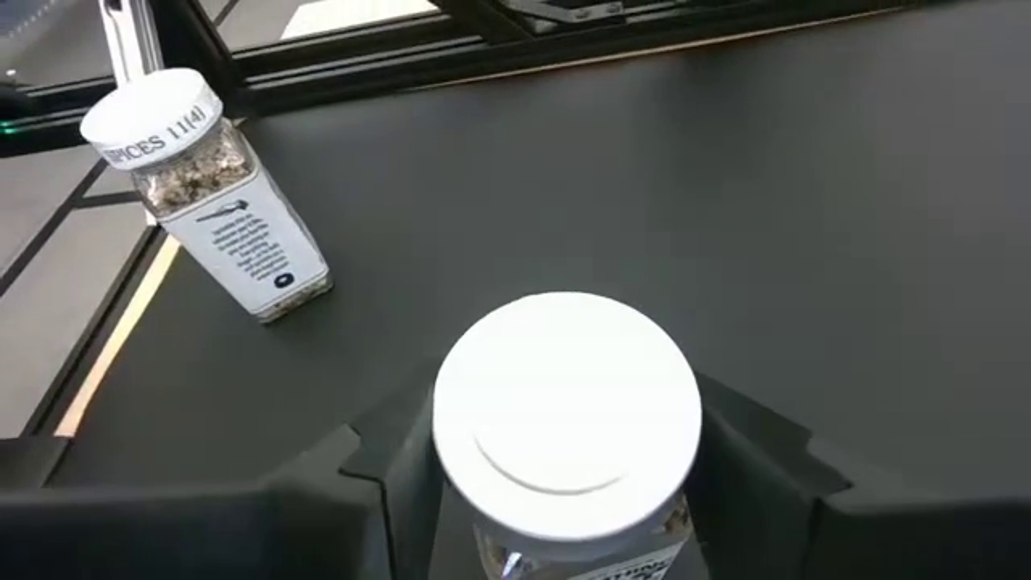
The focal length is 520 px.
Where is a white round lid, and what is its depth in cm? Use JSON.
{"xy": [567, 403], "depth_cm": 8.3}
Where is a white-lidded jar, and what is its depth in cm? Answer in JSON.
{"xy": [155, 128], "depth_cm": 18.3}
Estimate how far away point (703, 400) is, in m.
0.087
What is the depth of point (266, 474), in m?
0.206
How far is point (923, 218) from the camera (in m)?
0.222
